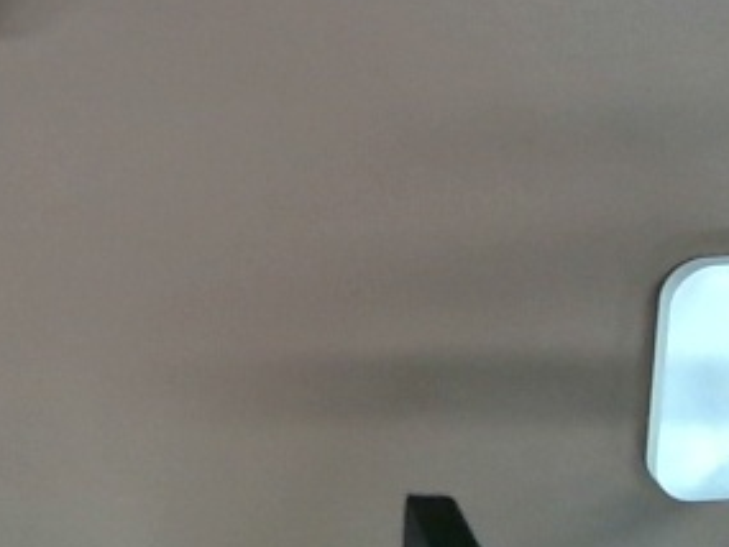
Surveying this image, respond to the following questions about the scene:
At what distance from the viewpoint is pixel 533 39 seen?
60.6 centimetres

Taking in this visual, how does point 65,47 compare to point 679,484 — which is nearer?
point 65,47

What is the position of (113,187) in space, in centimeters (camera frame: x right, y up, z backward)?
(-15.3, 5.2, -59.1)

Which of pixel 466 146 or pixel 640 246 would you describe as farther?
pixel 640 246

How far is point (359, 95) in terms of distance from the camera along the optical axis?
1.964 ft

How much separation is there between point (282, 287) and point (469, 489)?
19.6 cm

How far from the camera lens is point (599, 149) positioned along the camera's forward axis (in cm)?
63.9

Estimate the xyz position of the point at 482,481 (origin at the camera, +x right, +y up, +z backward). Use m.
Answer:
(0.076, -0.138, -0.709)

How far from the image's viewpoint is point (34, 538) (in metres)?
0.667

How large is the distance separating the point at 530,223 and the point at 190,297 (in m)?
0.219

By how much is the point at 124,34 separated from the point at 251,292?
182 mm

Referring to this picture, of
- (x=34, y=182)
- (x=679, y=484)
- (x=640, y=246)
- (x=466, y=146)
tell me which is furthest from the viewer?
(x=679, y=484)

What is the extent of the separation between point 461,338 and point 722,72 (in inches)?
8.99

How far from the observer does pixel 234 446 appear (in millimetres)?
668

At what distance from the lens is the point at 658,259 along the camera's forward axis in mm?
672

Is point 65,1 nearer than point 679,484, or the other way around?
point 65,1

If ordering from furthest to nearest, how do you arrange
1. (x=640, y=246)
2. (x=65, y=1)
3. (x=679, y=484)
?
(x=679, y=484)
(x=640, y=246)
(x=65, y=1)

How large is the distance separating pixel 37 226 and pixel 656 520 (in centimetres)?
46.7

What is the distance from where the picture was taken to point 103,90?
1.864ft

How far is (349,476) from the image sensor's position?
691 millimetres

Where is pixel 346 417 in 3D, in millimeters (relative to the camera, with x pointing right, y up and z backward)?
(-14, -94, -675)

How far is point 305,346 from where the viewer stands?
0.651 metres

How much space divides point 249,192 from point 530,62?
0.613 feet
